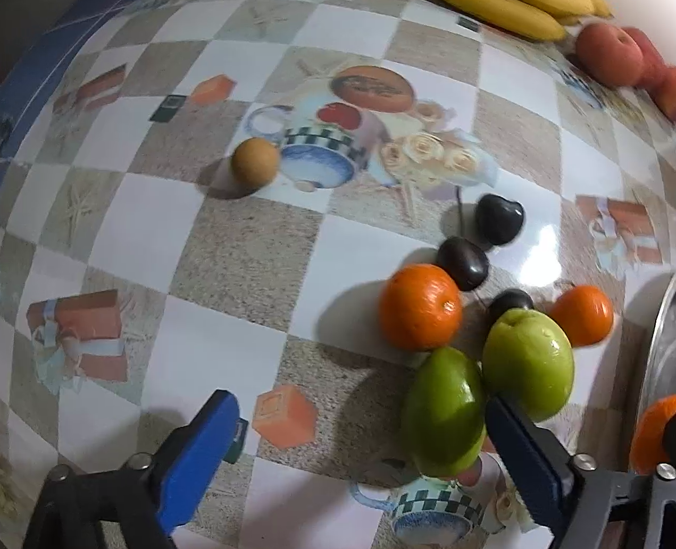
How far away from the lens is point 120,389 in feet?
0.459

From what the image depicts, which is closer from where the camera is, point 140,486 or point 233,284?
point 140,486

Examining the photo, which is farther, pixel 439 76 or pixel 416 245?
pixel 439 76

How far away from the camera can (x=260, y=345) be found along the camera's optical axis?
0.485 ft

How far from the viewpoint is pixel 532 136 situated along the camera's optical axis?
0.176 m

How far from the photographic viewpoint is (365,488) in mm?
132

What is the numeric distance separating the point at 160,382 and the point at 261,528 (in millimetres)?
91

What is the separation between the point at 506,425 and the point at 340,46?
24.0cm

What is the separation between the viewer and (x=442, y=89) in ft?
0.598

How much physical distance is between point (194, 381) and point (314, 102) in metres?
0.169

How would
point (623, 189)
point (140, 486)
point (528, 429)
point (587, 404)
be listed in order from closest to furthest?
point (140, 486), point (528, 429), point (587, 404), point (623, 189)

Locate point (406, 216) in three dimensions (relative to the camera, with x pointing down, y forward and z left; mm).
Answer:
(-30, 164, -35)

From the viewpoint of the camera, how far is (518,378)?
0.099 meters

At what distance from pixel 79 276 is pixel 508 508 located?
0.935 feet

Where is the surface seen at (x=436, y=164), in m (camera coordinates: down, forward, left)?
(-0.063, 0.170, -0.054)

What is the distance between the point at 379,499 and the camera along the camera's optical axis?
13.0 centimetres

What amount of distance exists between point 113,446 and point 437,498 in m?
0.179

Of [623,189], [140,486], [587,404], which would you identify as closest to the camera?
[140,486]

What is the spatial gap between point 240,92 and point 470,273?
17.6cm

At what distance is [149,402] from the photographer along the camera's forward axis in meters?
0.139

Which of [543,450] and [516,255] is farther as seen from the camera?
[516,255]

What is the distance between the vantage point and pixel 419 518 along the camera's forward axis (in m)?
0.127

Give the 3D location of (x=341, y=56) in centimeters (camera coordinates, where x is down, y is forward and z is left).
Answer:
(-15.0, 18.8, 0.0)
